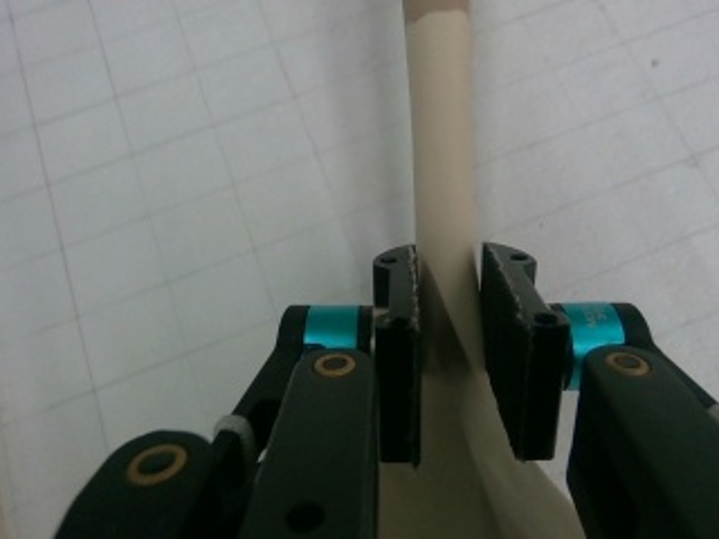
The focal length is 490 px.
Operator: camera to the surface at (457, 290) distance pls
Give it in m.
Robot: 0.096 m
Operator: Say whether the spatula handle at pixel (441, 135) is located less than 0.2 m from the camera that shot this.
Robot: yes
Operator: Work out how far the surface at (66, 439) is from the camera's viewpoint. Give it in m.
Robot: 0.122 m
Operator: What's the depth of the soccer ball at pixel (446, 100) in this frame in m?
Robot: I can't tell, because I don't see any soccer ball.
